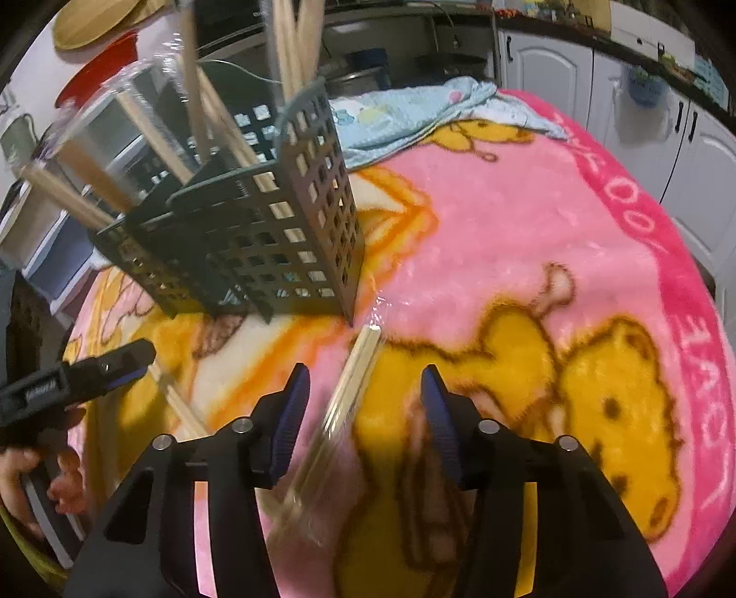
what's the real distance pixel [432, 120] to pixel [566, 429]
=> Just about 13.1 inches.
From where this photo was taken, how far away is pixel [566, 429]?
=> I'd estimate 4.1 inches.
Can you tell if pixel [283, 432] is more than 6.7 inches away from the camera? Reply YES or NO.
=> NO.
